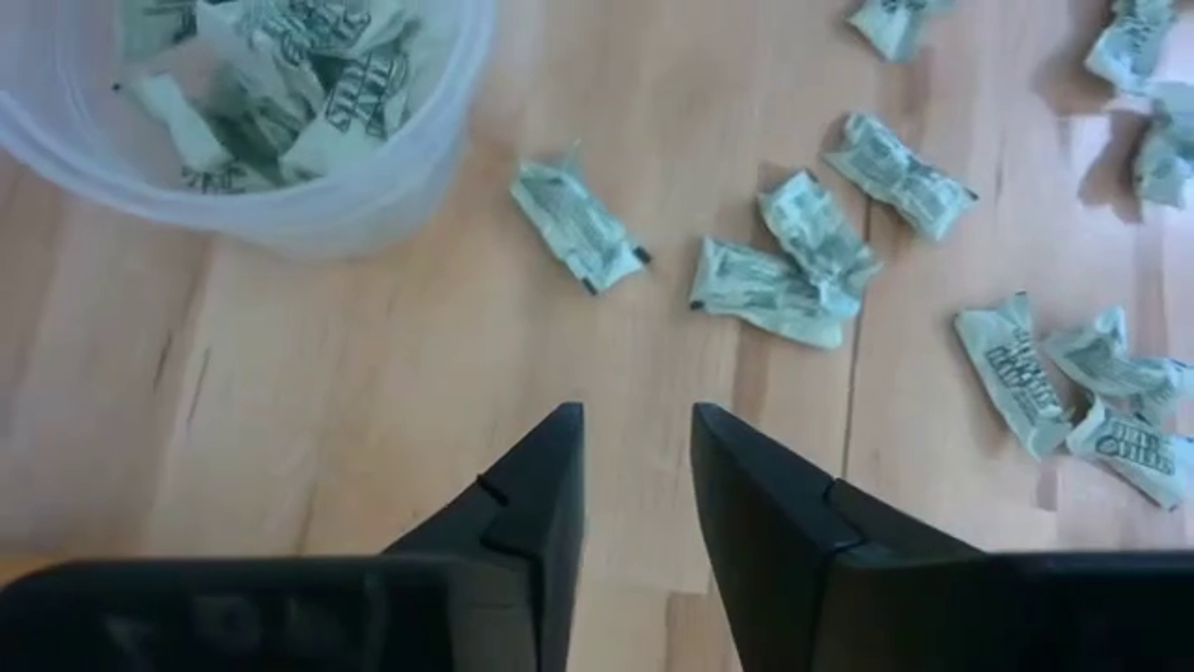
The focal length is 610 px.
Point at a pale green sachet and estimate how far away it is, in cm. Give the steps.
Location: (993, 329)
Edges: (991, 311), (1041, 457)
Apparent span = √((1041 - 991)² + (457 - 311)²) = 154 px
True span ≈ 5.6 cm
Depth = focal length · true span / apparent span = 610 · 5.6 / 154 = 22.2 cm
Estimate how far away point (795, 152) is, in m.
0.23
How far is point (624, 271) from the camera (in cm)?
20.6
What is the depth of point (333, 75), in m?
0.15
